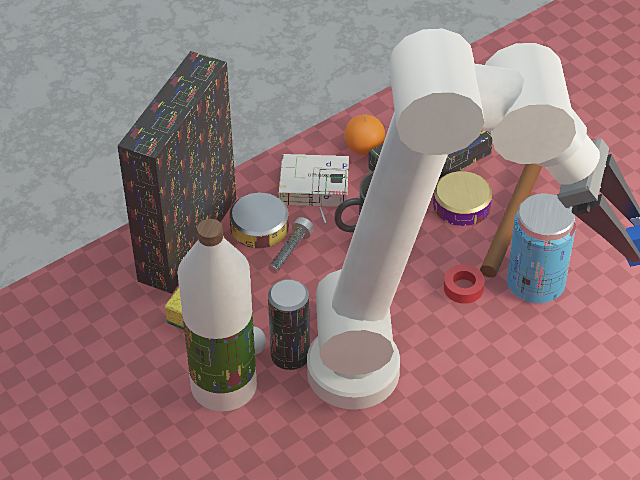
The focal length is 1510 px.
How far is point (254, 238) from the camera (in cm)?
215.9
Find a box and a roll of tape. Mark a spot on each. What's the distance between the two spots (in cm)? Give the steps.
Box: at (314, 180), depth ≈ 223.2 cm
Roll of tape: at (464, 275), depth ≈ 213.2 cm
Difference in the image plane ≈ 25.2 cm
Depth difference = 223.2 - 213.2 = 10.0 cm
Straight-line distance = sqrt(difference in the image plane^2 + depth difference^2) = sqrt(25.2^2 + 10.0^2) = 27.1 cm
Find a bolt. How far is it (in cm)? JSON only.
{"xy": [299, 233], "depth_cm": 217.0}
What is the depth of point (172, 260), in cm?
208.5
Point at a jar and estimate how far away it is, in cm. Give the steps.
Location: (540, 249)
Edge pixels: (534, 302), (548, 194)
Size in pixels = sqrt((548 - 534)^2 + (302 - 194)^2) = 109 px
Real size ≈ 15.8 cm
Distance from the camera = focal length * real size / size in pixels = 1510 * 15.8 / 109 = 218.9 cm
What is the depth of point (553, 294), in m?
2.095
